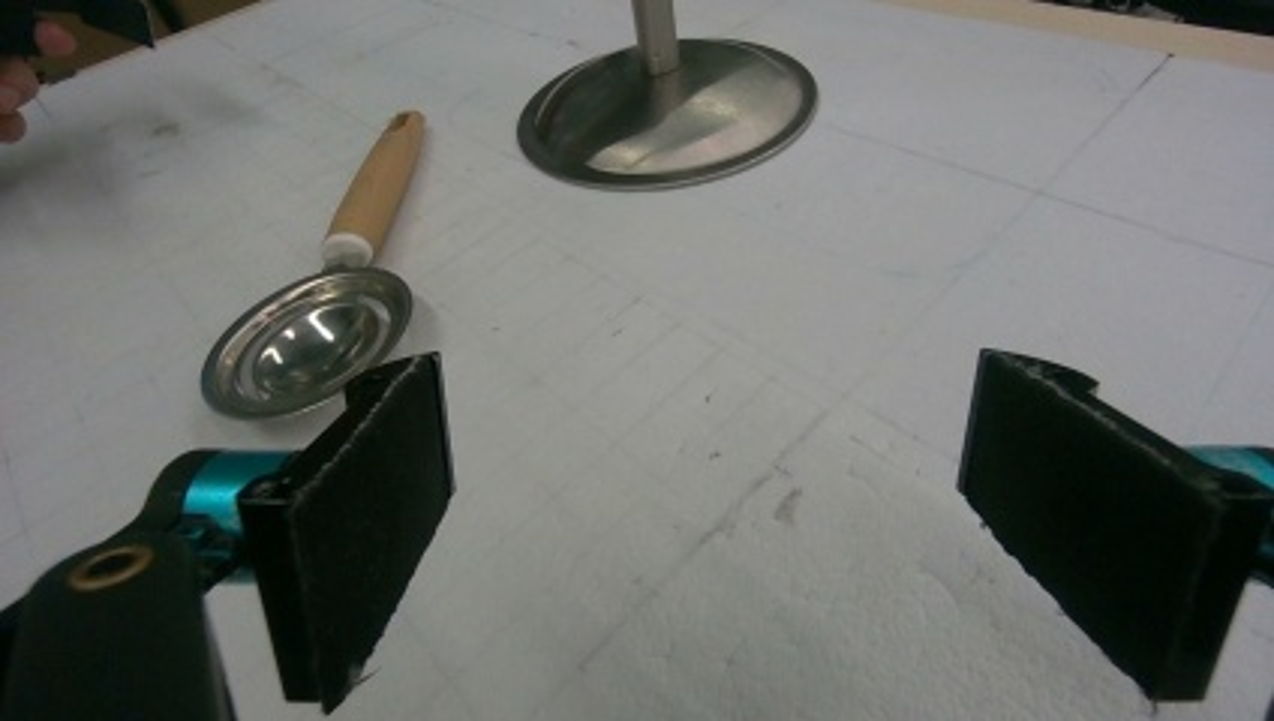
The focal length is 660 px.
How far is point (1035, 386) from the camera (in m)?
0.085
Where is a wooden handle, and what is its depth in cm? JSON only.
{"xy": [377, 187], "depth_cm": 27.6}
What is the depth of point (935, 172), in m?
0.250
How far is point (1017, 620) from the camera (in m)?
0.137
